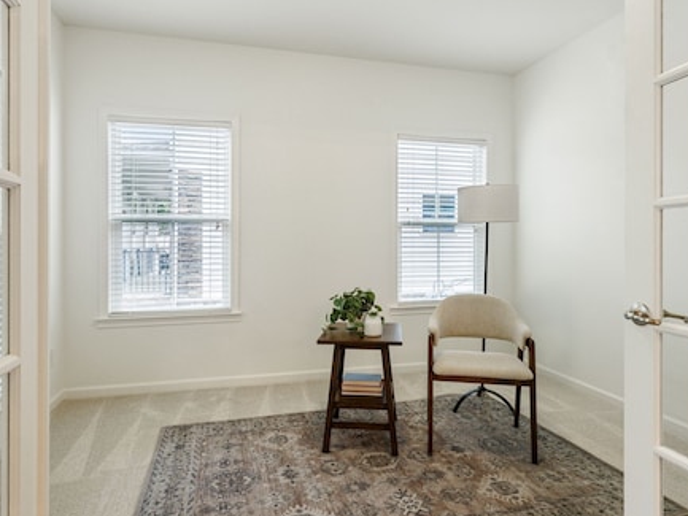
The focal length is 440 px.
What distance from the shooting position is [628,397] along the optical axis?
132cm

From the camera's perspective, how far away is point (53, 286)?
302 cm

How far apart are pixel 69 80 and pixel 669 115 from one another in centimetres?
361

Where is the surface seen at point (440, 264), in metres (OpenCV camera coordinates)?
(0.89, 0.06, 3.94)

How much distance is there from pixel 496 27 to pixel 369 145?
128 centimetres

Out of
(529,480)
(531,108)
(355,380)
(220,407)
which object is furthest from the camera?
(531,108)

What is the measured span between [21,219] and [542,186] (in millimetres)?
3742

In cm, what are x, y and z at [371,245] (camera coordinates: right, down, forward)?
(24, -11, 373)

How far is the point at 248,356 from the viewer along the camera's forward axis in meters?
3.51

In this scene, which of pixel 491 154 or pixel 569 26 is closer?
pixel 569 26

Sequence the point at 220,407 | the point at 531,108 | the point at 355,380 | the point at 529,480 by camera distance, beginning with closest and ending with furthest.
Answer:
the point at 529,480 → the point at 355,380 → the point at 220,407 → the point at 531,108

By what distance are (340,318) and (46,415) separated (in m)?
1.82

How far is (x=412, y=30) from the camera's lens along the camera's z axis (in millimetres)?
3215

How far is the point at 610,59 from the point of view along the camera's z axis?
3.02 m

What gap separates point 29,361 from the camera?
0.91m

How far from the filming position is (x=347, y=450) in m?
2.41

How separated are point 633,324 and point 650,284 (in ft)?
0.49

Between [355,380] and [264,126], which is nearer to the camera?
[355,380]

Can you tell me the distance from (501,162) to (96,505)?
386cm

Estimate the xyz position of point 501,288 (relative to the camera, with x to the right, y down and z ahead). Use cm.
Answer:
(149, 28, 406)

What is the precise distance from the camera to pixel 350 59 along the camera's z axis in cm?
367

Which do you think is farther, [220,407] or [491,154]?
[491,154]

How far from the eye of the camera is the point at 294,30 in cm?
323
